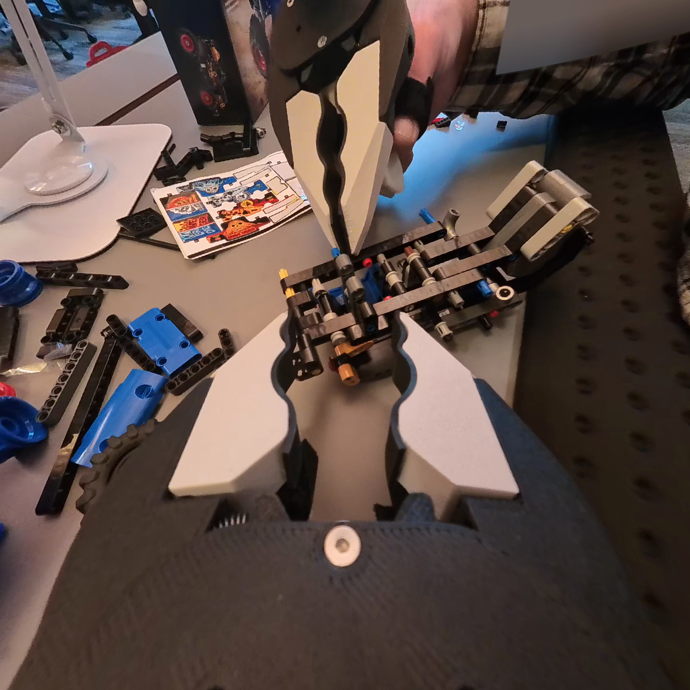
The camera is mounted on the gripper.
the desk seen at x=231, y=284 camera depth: 0.22 m
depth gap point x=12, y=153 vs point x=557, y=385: 0.18 m
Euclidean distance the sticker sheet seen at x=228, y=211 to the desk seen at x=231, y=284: 0.09 m
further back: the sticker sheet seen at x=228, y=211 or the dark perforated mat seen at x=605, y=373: the sticker sheet
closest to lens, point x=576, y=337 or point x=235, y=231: point x=576, y=337
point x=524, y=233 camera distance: 0.16 m
